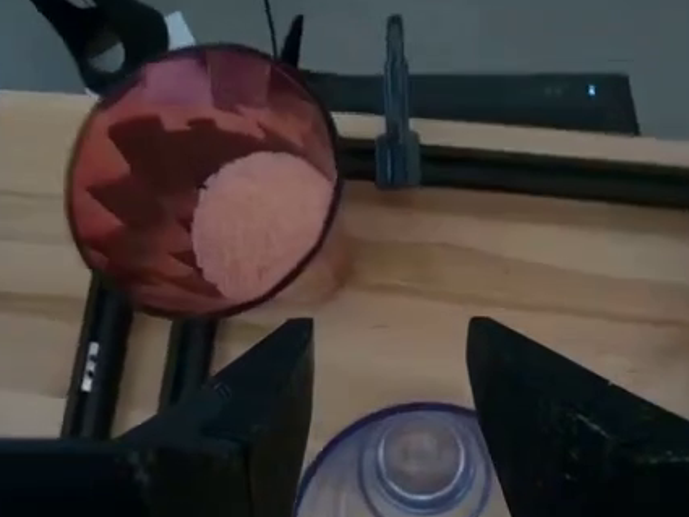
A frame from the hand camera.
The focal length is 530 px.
more distant of the surface at <125, 329> / the surface at <553, 36>: The surface at <553, 36>.
camera range to the surface at <373, 320>: 29 cm.
distance from camera to the surface at <57, 36>: 123 cm.
lens-to-surface at <509, 224> distance: 29 cm.
